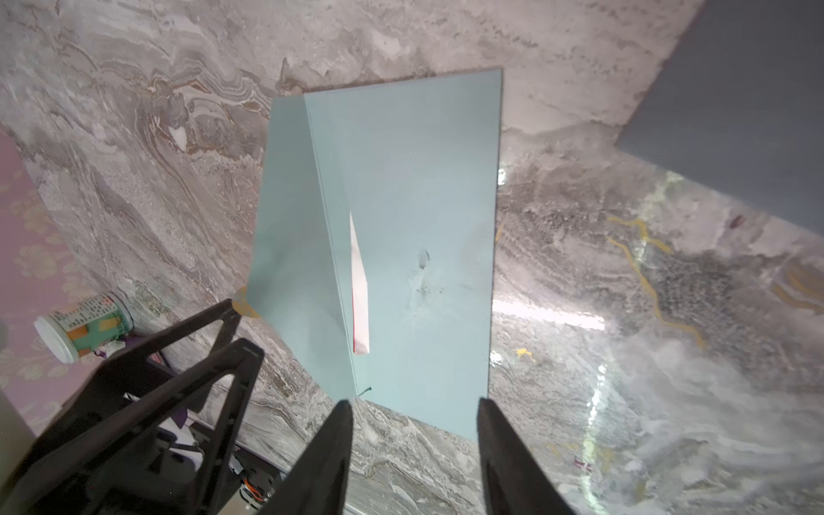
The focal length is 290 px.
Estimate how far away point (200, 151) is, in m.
0.23
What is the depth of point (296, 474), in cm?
6.5
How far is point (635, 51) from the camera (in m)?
0.10
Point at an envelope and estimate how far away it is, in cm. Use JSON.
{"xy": [382, 159], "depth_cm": 16.4}
